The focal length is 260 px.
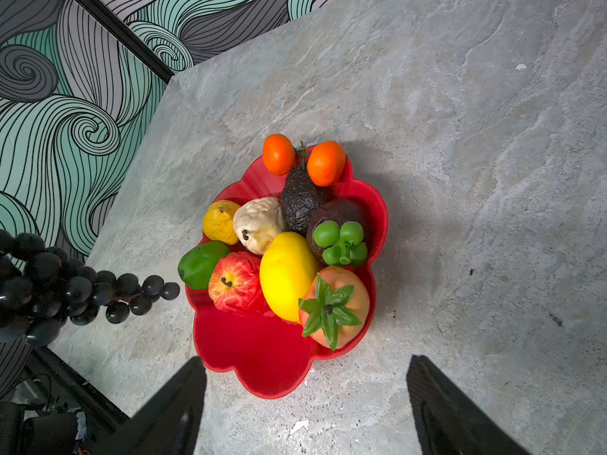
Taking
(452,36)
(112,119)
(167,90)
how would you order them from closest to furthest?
(452,36)
(112,119)
(167,90)

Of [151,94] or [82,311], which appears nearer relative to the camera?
[82,311]

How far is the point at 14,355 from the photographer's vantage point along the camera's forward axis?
537 mm

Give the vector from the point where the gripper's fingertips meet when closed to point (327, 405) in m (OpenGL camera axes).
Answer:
(0.023, -0.108, -0.149)

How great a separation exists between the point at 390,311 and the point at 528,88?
0.26 meters

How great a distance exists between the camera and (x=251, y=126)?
47.4cm

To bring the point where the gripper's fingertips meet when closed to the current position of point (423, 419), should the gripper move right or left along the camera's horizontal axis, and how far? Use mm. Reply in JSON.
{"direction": "right", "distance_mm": 41}

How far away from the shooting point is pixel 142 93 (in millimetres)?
747

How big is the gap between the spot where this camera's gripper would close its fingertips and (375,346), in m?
0.17

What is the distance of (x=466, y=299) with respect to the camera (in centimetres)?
22.3

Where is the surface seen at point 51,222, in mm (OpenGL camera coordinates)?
(-589, 12, -590)

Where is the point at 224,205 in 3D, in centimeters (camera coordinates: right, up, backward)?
(-10.0, 2.7, -32.4)

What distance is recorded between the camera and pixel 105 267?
538 millimetres

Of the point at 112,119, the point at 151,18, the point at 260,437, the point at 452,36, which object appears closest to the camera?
the point at 260,437

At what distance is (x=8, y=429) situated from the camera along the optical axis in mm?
325

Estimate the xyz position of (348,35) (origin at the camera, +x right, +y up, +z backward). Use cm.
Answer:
(7.7, 30.7, -43.6)

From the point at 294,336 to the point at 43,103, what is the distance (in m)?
0.75

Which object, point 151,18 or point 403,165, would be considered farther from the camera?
point 151,18

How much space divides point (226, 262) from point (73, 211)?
60.0 centimetres

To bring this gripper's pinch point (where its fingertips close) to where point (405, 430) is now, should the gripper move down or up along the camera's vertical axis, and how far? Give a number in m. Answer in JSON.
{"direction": "down", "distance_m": 0.105}

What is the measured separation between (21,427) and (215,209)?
1.243 ft

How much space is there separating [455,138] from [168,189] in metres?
0.52

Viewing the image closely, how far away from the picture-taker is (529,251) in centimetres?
21.5

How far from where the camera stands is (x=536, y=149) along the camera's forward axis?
241 mm

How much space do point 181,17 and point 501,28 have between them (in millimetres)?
670

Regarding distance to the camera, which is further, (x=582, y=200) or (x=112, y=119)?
(x=112, y=119)

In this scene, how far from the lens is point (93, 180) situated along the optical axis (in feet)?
2.16
